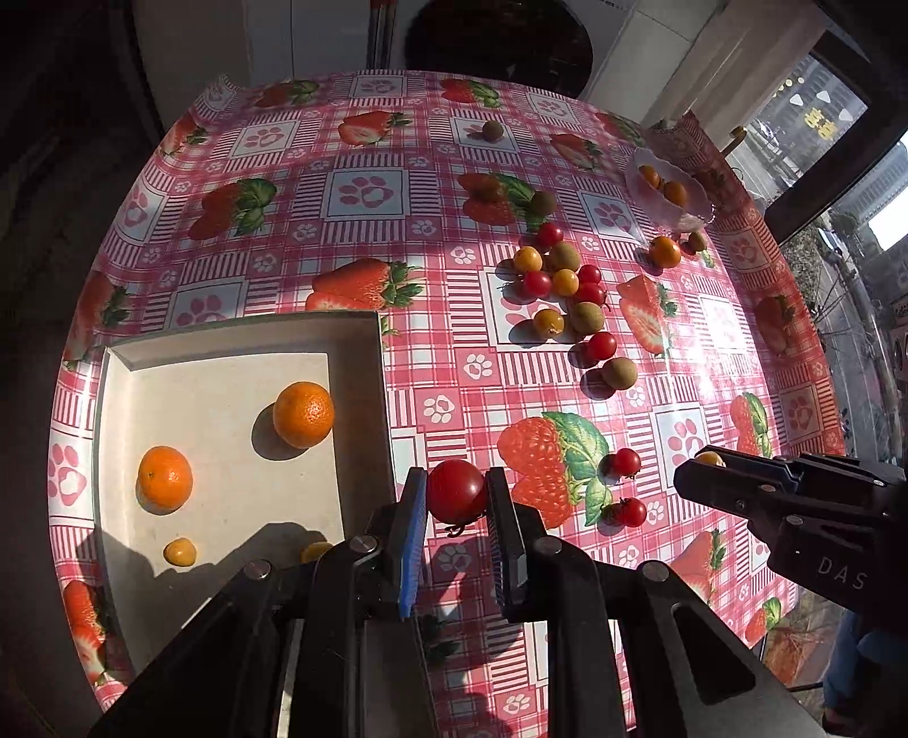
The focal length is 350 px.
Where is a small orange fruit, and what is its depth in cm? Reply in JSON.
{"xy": [304, 408], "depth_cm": 17.5}
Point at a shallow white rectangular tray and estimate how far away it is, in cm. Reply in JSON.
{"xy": [200, 390], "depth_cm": 19.4}
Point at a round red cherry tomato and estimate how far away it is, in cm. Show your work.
Position in the image: (455, 487)
Edges: (456, 459), (456, 525)
Span in pixels = 525 - 459 = 66 px
Actual span ≈ 2.3 cm
Depth = focal length · actual span / span in pixels = 350 · 2.3 / 66 = 12.2 cm
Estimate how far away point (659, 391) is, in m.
0.264
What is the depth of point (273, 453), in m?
0.195
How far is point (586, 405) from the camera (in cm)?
24.8
